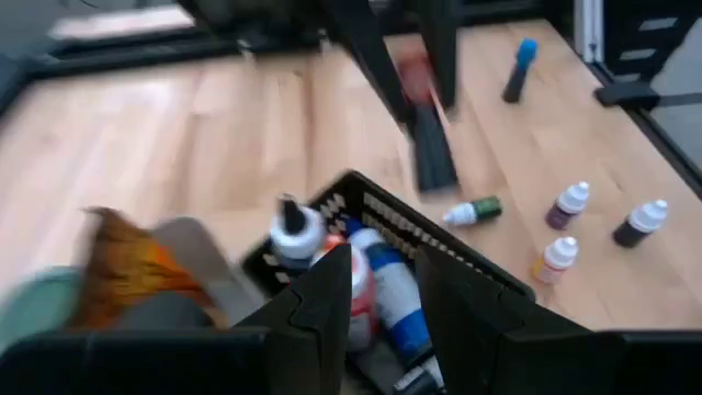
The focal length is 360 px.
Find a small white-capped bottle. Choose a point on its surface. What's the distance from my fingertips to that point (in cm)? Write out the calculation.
Where the fingertips would meet: pixel (386, 262), depth ≈ 11.0 cm
Small white-capped bottle: pixel (556, 259), depth ≈ 24.1 cm
Ahead = object depth - fingertip depth = 24.1 - 11.0 = 13.1 cm
Right of the fingertips ≈ 12.8 cm
Down from the fingertips ≈ 2.1 cm
Straight-line distance = √(ahead² + right² + down²) = √(13.1² + 12.8² + 2.1²) = 18.4 cm
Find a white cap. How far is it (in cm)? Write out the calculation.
Location: (574, 196)
Edges: (567, 212), (582, 181)
Size in the image = √((582 - 567)² + (212 - 181)²) = 34 px
Real size ≈ 2.5 cm
Depth = focal length · real size / size in the image = 360 · 2.5 / 34 = 26.5 cm
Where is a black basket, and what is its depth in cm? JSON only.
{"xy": [354, 198], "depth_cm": 28.5}
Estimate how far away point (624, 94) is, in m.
0.369
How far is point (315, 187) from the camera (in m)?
0.340
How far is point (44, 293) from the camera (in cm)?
16.7
